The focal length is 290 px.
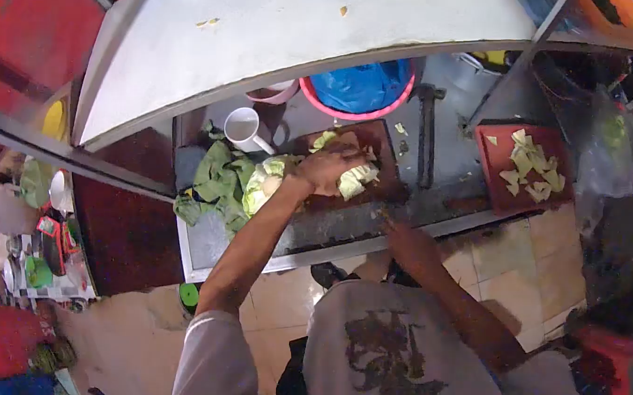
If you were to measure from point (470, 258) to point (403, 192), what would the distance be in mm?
948

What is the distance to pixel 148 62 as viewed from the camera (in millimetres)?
354

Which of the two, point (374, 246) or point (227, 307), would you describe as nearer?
point (227, 307)

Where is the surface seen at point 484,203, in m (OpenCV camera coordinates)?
(0.370, 0.015, 0.563)

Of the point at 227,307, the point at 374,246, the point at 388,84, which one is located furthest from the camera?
the point at 374,246

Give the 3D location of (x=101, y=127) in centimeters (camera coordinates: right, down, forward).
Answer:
(-34.5, -10.4, 35.5)

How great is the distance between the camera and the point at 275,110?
66.6 cm

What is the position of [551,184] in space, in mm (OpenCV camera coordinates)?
(568, -28, 532)

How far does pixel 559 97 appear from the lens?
1.622ft

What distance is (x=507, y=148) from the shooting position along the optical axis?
0.557 m

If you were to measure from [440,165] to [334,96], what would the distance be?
27.4 centimetres

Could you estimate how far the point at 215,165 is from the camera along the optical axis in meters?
0.583

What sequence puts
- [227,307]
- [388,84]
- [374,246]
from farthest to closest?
[374,246], [388,84], [227,307]

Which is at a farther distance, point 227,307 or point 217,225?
point 217,225

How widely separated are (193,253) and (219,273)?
1.004ft

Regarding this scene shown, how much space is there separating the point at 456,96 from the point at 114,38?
2.541ft

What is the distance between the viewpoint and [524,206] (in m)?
0.550

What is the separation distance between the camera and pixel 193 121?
27.43 inches

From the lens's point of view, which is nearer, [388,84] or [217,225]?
[388,84]

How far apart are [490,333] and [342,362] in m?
0.258

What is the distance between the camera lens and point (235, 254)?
0.402m

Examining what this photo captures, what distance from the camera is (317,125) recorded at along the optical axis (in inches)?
30.80

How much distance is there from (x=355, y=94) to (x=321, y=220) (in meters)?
0.269
